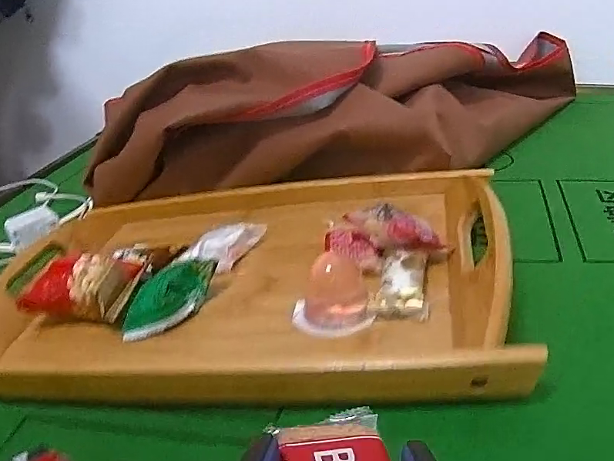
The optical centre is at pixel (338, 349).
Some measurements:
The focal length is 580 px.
Q: From the gripper camera's point of view, where exactly is the green packet? Please answer with x, y, z in centimetres using the axes x right, y down, z forward.
A: -10.0, -1.2, 34.3
